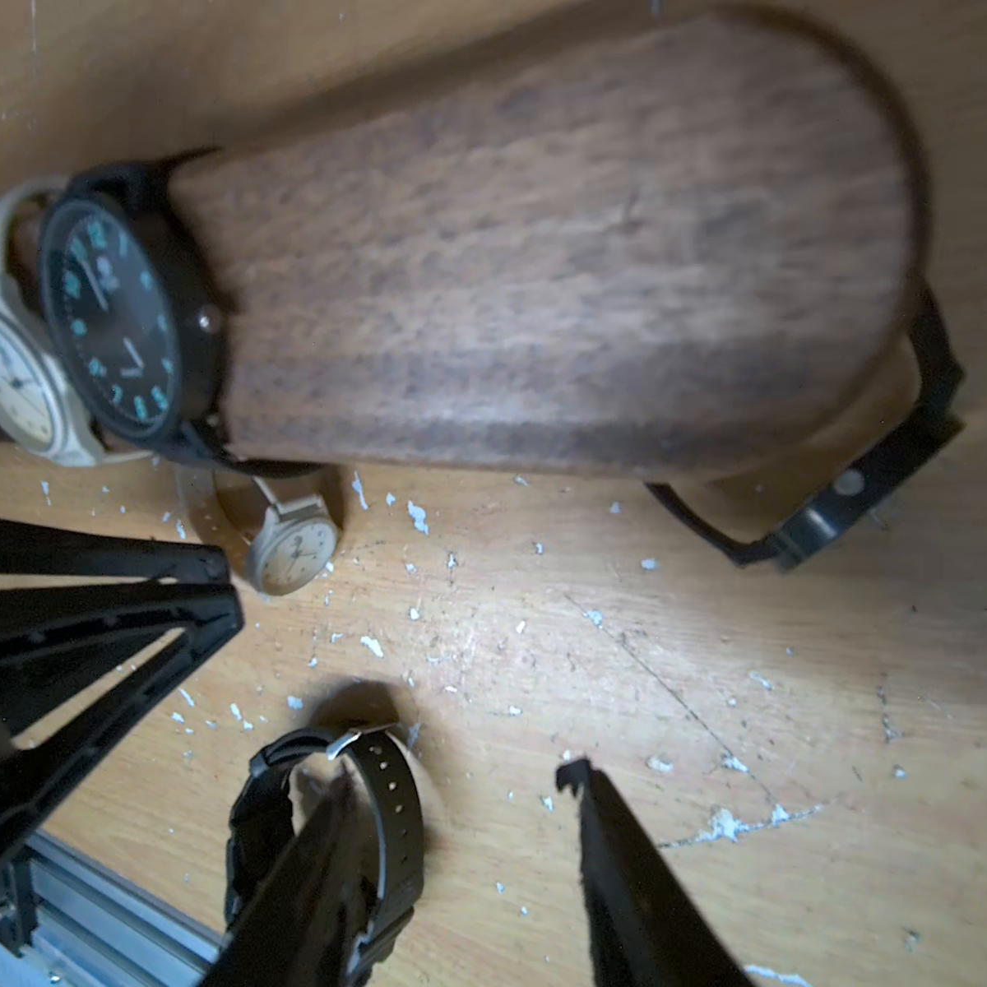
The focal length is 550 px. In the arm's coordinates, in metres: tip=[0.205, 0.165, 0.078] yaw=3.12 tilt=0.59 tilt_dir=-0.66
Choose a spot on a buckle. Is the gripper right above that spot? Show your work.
Buckle: pixel (346, 743)
Going straight down, the gripper lands at: (576, 652)
Offset right in the picture ~ -0.068 m
Offset up in the picture ~ -0.035 m
Picture right, in the arm's axes = (cos(yaw), sin(yaw)) = (cos(3.12), sin(3.12)) = (-1.000, 0.022)
Picture up, in the arm's axes = (-sin(yaw), cos(yaw)) = (-0.022, -1.000)
Move = offset right * picture right + offset up * picture up = -0.068 * (-1.000, 0.022) + (-0.035) * (-0.022, -1.000) = (0.069, 0.034) m
Goal = tip + move = (0.205, 0.165) + (0.069, 0.034) = (0.274, 0.199) m
Distance to move = sqrt(0.069**2 + 0.034**2) = 0.077 m
Lined up (within 0.02 m)? 0.077 >= 0.02, so no
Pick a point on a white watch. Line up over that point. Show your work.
White watch: pixel (14, 376)
Going straight down, the gripper lands at: (576, 652)
Offset right in the picture ~ -0.098 m
Offset up in the picture ~ 0.069 m
Picture right, in the arm's axes = (cos(yaw), sin(yaw)) = (cos(3.12), sin(3.12)) = (-1.000, 0.022)
Picture up, in the arm's axes = (-sin(yaw), cos(yaw)) = (-0.022, -1.000)
Move = offset right * picture right + offset up * picture up = -0.098 * (-1.000, 0.022) + 0.069 * (-0.022, -1.000) = (0.096, -0.071) m
Goal = tip + move = (0.205, 0.165) + (0.096, -0.071) = (0.301, 0.094) m
Distance to move = sqrt(0.096**2 + (-0.071)**2) = 0.119 m
Lined up before moving (within 0.02 m)? 0.119 >= 0.02, so no
